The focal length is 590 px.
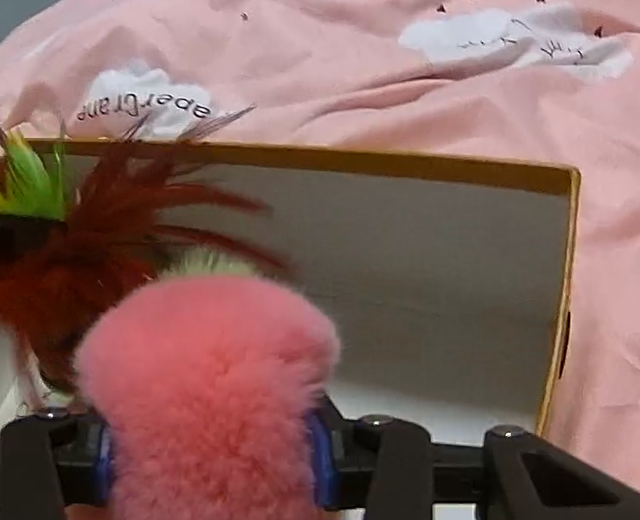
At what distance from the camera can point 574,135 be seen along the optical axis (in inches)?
17.14

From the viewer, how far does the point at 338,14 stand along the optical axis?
55.2 cm

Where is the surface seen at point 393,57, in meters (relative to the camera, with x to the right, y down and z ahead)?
(0.070, -0.178, 0.518)

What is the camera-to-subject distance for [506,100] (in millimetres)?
443

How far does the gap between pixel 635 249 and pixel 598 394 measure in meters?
0.123

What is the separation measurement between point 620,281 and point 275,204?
0.177 metres

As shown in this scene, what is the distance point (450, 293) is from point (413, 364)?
0.039 metres

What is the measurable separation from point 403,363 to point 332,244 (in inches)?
2.70

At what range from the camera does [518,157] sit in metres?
0.416

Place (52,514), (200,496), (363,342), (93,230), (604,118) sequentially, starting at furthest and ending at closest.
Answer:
(604,118) → (363,342) → (93,230) → (200,496) → (52,514)

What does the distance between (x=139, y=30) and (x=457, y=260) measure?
44.5cm

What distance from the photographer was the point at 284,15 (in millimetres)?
549

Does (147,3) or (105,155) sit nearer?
(105,155)

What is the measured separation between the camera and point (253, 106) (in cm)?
51.0

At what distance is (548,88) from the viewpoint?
1.555 ft

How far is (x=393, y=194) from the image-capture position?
0.781 feet

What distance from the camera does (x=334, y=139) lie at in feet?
1.443

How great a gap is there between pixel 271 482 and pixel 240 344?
2.7 centimetres

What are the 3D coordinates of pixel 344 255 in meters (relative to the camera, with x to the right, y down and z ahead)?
(0.012, -0.002, 0.289)

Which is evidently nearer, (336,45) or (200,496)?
(200,496)

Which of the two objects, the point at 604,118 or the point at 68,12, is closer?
the point at 604,118

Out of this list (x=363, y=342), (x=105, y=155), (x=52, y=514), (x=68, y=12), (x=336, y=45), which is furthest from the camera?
(x=68, y=12)

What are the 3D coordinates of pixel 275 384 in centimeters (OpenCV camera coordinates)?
(-0.8, 2.3, 10.9)
